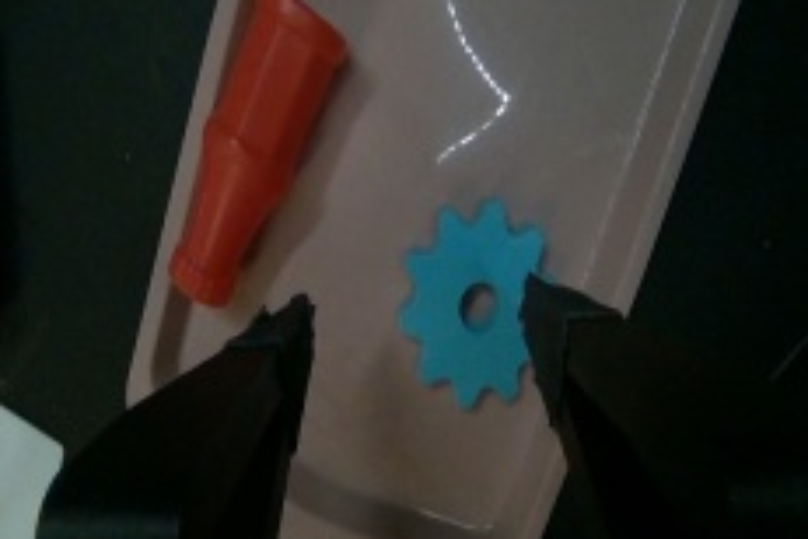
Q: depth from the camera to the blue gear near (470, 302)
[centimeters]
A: Somewhere near 19.1 centimeters.
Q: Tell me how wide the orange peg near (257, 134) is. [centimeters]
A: Around 2.8 centimeters, I'd say.
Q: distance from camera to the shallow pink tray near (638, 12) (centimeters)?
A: The depth is 18.0 centimeters.
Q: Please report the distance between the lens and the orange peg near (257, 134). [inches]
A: That's 6.1 inches.
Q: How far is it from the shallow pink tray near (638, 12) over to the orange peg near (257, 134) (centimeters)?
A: roughly 12.6 centimeters
